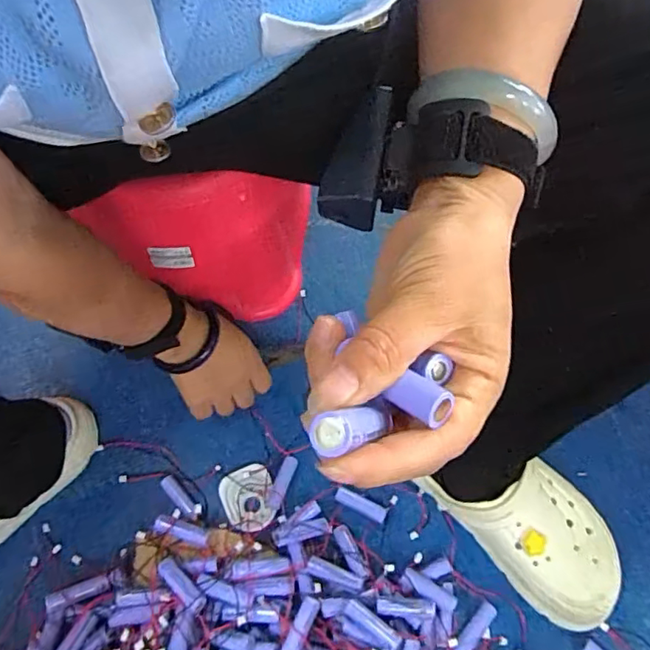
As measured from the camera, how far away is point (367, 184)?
0.268 metres

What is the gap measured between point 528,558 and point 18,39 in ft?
1.605

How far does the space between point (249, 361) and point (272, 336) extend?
0.082m

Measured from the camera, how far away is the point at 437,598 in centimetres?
48.7

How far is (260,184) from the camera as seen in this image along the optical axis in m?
0.495

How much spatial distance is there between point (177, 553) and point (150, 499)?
0.210ft

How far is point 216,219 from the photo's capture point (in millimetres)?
508

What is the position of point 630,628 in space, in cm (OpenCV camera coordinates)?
(27.8, 27.2, 51.6)

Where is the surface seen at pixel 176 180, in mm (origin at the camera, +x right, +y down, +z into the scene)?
(-122, -123, 458)

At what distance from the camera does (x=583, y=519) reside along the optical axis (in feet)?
1.600

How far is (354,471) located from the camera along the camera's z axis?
0.179 m

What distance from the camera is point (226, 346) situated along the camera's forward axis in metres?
0.518

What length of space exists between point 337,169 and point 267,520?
370 millimetres

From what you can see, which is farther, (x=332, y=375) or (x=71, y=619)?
(x=71, y=619)

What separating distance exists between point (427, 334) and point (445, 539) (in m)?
0.386

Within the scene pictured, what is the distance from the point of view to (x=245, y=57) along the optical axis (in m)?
0.225

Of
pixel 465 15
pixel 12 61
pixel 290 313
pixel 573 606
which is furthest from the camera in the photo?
pixel 290 313

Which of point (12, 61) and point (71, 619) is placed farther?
point (71, 619)

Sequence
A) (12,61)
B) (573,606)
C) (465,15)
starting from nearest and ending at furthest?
(12,61), (465,15), (573,606)

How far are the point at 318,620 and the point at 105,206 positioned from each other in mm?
382

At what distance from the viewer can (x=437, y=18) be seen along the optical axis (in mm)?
266

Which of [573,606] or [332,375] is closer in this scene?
[332,375]

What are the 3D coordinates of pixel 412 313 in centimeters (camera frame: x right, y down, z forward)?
(3.1, -0.5, 19.7)
